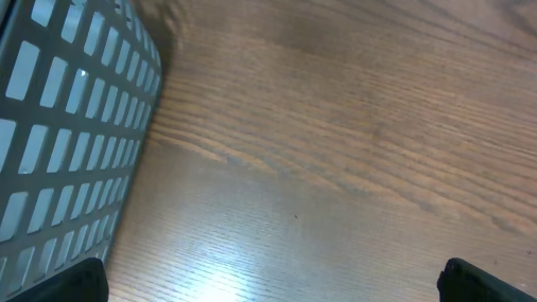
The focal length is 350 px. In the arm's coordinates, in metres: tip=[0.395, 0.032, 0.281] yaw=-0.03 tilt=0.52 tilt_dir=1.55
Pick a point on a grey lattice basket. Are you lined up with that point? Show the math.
Grey lattice basket: at (45, 63)
Spot straight below the gripper: (268, 204)
Gap right in the image ~ -0.113 m
Gap up in the image ~ 0.084 m
Image right, in the arm's axes = (cos(yaw), sin(yaw)) = (cos(-0.03), sin(-0.03)) = (1.000, -0.030)
Image up, in the arm's axes = (-sin(yaw), cos(yaw)) = (0.030, 1.000)
Move = gap right * image right + gap up * image up = -0.113 * (1.000, -0.030) + 0.084 * (0.030, 1.000) = (-0.110, 0.087) m
Target = tip + move = (0.395, 0.032) + (-0.110, 0.087) = (0.285, 0.119) m
Distance to move = sqrt((-0.110)**2 + 0.087**2) = 0.140 m
Lined up (within 0.02 m)? 0.140 >= 0.02, so no
